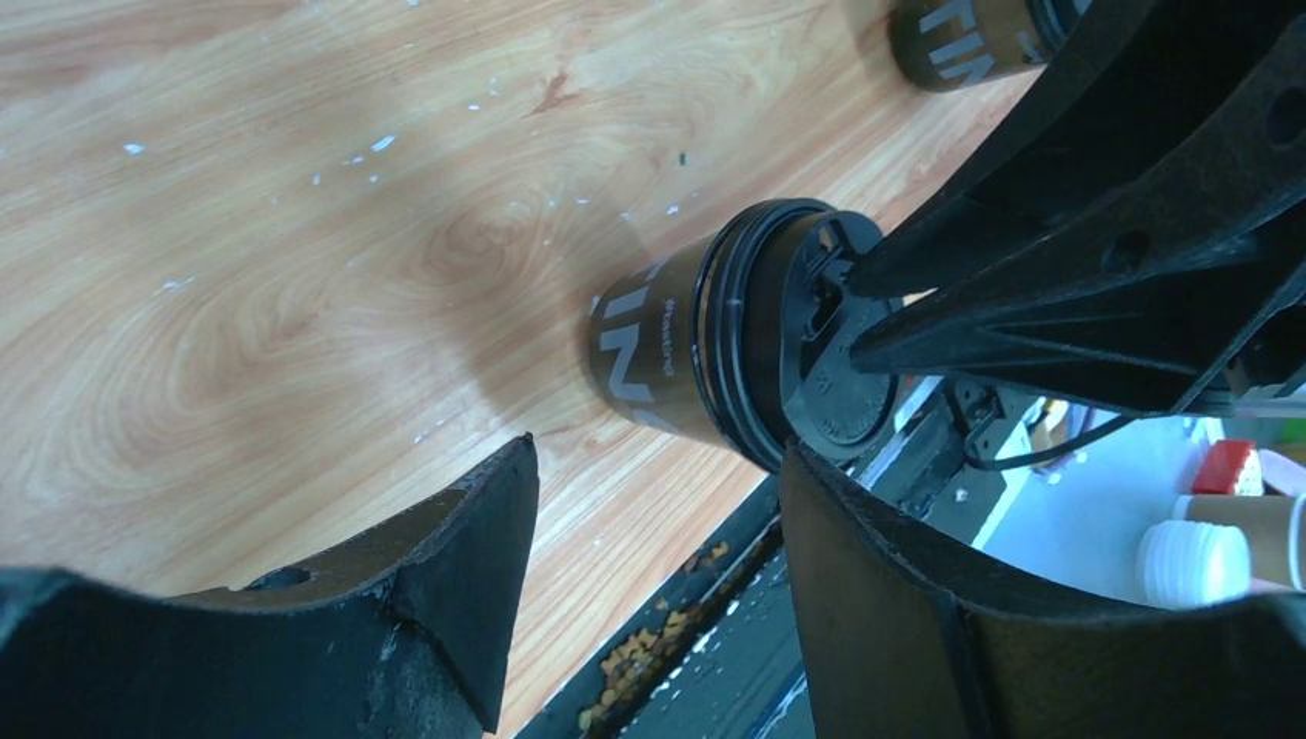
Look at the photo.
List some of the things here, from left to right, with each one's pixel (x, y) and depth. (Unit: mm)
- brown cup with black lid: [740, 339]; 191 mm
- red box: [1231, 467]; 693 mm

